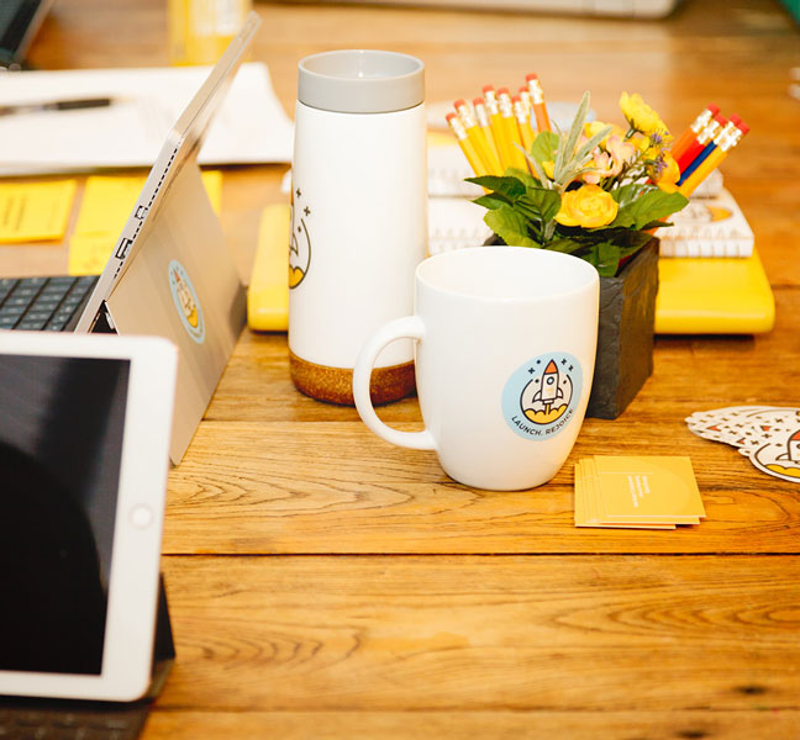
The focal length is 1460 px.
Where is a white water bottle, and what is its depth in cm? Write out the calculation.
Pixel: (356, 217)
Opposite edges: (343, 402), (366, 49)
Apparent span = √((366 − 343)² + (402 − 49)²) = 354 px
Real span ≈ 18.5 cm
Depth = focal length × real span / apparent span = 1460 × 18.5 / 354 = 76.3 cm
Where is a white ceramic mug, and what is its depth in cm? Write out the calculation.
Pixel: (494, 363)
Opposite edges: (462, 481), (526, 249)
Apparent span = √((526 − 462)² + (481 − 249)²) = 241 px
Real span ≈ 11.5 cm
Depth = focal length × real span / apparent span = 1460 × 11.5 / 241 = 69.7 cm
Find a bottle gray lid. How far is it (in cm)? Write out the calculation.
Pixel: (361, 82)
Opposite edges: (298, 80), (424, 82)
Apparent span = √((424 − 298)² + (82 − 80)²) = 126 px
Real span ≈ 6.4 cm
Depth = focal length × real span / apparent span = 1460 × 6.4 / 126 = 74.2 cm
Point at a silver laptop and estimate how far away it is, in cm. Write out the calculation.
Pixel: (179, 260)
Opposite edges: (172, 460), (253, 12)
Apparent span = √((253 − 172)² + (460 − 12)²) = 455 px
Real span ≈ 24.7 cm
Depth = focal length × real span / apparent span = 1460 × 24.7 / 455 = 79.3 cm
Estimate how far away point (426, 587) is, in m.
0.664
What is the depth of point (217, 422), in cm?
79.0
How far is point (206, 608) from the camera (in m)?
0.655
